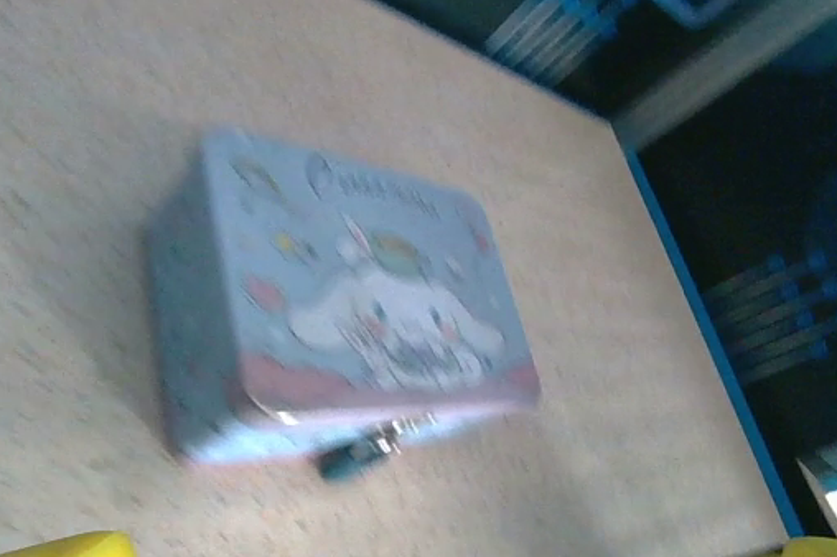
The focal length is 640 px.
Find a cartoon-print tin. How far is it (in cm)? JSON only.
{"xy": [331, 292], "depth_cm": 26.8}
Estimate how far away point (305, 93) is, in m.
0.437
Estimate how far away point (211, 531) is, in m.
0.269
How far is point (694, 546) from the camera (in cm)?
52.8
